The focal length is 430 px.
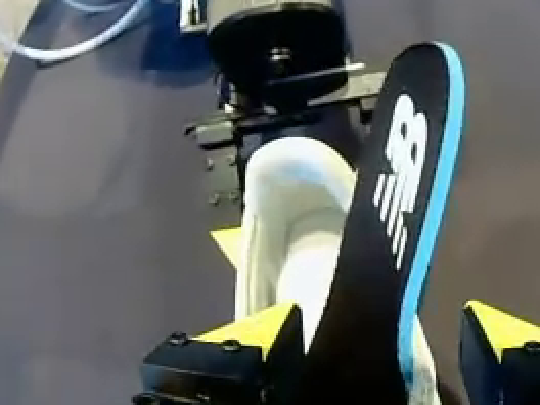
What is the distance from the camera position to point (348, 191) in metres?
0.19

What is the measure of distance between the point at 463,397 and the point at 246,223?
0.16m

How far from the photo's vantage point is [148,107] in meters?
0.37

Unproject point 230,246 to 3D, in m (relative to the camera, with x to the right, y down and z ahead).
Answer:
(-0.023, 0.025, 0.243)

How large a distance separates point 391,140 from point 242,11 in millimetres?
87

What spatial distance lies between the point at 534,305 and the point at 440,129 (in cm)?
17.3

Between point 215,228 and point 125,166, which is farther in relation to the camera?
point 125,166

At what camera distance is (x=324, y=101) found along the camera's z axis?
238 mm

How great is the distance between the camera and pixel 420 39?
331 mm

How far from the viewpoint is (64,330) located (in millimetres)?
302

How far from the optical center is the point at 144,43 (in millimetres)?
410

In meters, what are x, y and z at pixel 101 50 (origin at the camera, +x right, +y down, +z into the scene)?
(-0.193, -0.155, 0.426)

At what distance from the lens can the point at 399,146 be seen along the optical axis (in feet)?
0.48

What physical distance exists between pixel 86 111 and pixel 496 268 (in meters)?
0.38

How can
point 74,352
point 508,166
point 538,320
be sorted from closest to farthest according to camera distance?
point 538,320
point 508,166
point 74,352

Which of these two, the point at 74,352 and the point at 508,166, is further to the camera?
the point at 74,352

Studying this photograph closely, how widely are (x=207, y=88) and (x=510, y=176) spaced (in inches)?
10.03

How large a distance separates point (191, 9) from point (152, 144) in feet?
0.40

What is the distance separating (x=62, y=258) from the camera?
328mm

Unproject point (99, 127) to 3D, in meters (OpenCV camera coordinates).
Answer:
(-0.162, -0.063, 0.375)

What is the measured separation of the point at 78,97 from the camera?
0.40 metres

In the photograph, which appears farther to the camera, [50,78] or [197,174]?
[50,78]

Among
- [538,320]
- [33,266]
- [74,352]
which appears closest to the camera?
[538,320]
